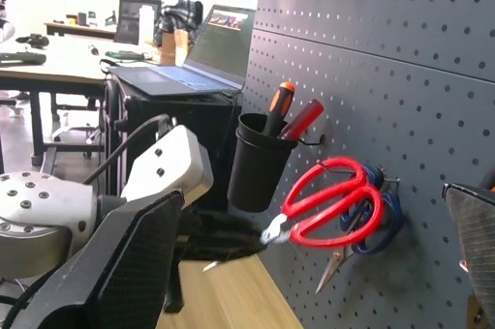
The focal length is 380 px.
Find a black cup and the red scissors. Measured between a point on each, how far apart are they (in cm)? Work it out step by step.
Black cup: at (262, 155), depth: about 46.8 cm
Red scissors: at (355, 191), depth: about 34.6 cm
Gap in the image plane: about 9.7 cm
Depth gap = 46.8 - 34.6 = 12.2 cm
Straight-line distance = sqrt(gap in the image plane^2 + depth gap^2) = sqrt(9.7^2 + 12.2^2) = 15.6 cm
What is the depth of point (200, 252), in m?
0.30
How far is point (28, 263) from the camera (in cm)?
23.4
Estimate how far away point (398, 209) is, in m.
0.35
